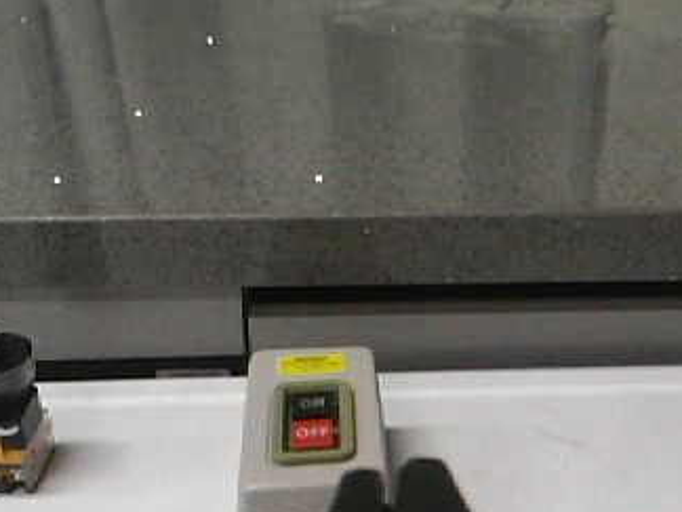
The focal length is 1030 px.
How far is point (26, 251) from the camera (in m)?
0.50
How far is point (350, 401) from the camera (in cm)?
43.6
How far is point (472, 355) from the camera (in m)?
0.56
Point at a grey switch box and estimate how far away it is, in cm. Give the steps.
Location: (314, 409)
Edges: (241, 465), (384, 465)
Apparent span = 384 - 241 = 143 px
Physical span ≈ 5.6 cm
Distance from the camera = focal length · physical span / apparent span = 1030 · 5.6 / 143 = 40.3 cm
